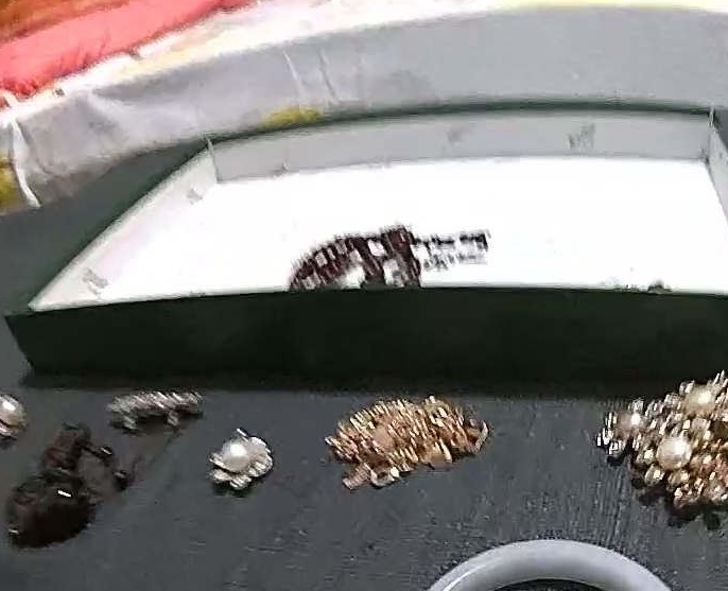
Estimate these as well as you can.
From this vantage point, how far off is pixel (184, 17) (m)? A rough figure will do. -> 1.52 metres
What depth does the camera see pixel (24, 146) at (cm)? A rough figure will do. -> 88 centimetres
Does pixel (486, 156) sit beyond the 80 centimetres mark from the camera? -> No
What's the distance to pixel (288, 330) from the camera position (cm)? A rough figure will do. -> 23 centimetres
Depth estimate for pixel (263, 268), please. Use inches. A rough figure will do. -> 13 inches
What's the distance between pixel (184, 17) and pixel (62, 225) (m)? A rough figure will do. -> 1.23 metres
